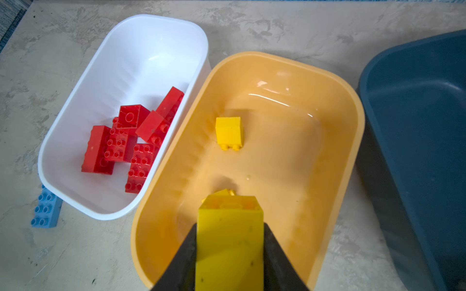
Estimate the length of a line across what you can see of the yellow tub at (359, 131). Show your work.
Physical span ≈ 16.6 cm
Edges: (164, 156), (339, 211)
Span in pixels = √((339 − 164)² + (211 − 156)²) = 183 px
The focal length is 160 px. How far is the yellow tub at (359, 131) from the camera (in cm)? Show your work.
Depth = focal length × physical span ÷ span in pixels = 160 × 16.6 ÷ 183 = 14.5 cm
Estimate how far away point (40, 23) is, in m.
0.391
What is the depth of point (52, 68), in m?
0.341
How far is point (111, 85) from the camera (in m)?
0.256
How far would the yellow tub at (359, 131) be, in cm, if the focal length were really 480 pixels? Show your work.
Depth = focal length × physical span ÷ span in pixels = 480 × 16.6 ÷ 183 = 43.5 cm
